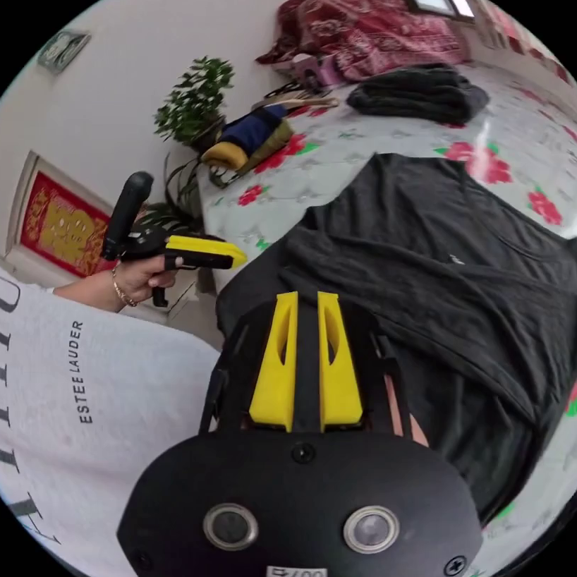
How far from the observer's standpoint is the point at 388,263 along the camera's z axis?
27.6 cm

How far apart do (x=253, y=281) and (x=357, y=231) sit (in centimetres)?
21.8

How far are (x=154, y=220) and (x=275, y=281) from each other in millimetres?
1317

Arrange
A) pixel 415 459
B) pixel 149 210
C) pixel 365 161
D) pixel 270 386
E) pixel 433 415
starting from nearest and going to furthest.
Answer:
pixel 415 459
pixel 270 386
pixel 433 415
pixel 365 161
pixel 149 210

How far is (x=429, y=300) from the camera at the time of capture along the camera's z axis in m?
0.227

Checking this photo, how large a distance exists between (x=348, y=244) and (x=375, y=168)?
190mm

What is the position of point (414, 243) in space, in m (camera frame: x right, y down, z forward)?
(0.195, -0.073, 0.267)

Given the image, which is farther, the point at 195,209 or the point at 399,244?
the point at 195,209

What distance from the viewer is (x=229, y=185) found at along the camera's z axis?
68.4 cm

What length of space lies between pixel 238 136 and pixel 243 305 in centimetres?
53.7

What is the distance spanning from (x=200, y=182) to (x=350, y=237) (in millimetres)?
956

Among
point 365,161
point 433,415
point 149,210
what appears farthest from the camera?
point 149,210

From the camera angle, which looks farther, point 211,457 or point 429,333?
point 429,333

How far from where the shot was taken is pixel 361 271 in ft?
0.958

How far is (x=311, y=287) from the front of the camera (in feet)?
1.060

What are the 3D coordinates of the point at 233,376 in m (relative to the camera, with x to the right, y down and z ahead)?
(-0.022, 0.034, 0.071)

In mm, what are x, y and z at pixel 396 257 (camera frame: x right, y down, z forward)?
(163, -50, 273)

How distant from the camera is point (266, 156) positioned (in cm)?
61.7

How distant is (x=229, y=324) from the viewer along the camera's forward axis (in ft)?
1.228

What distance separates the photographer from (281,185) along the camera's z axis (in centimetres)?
51.4

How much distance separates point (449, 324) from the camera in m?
0.202

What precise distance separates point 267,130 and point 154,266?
0.581 m

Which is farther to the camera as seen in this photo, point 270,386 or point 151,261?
point 151,261
